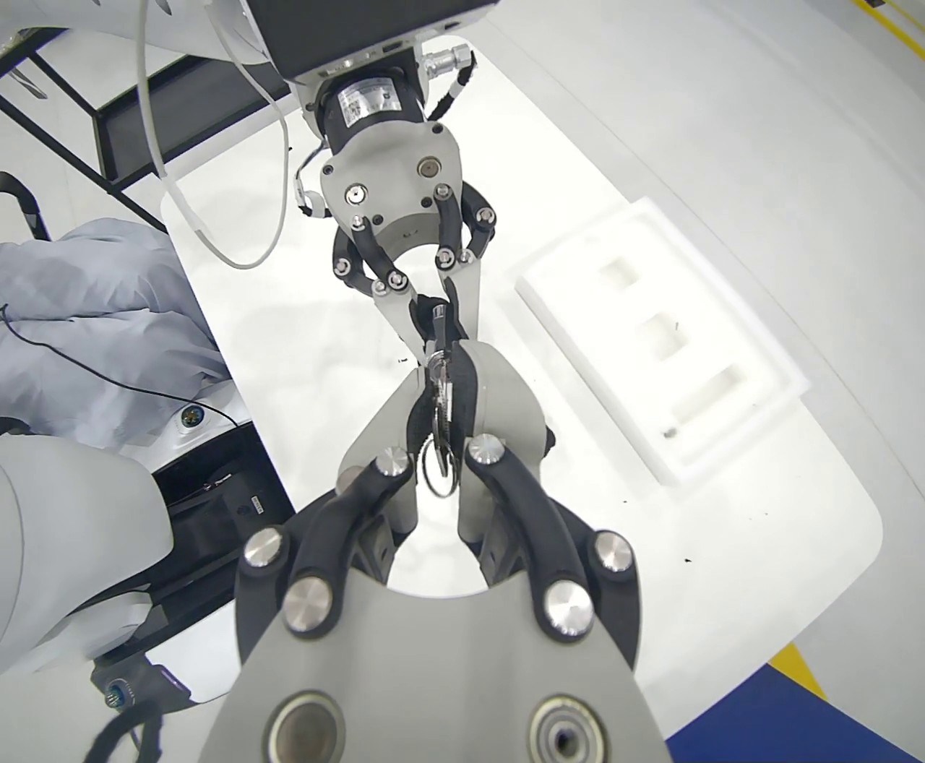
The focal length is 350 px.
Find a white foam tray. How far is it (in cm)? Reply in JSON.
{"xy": [691, 377], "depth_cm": 39.5}
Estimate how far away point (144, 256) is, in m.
0.64
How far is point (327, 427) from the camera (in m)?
0.44
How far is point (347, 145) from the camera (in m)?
0.17
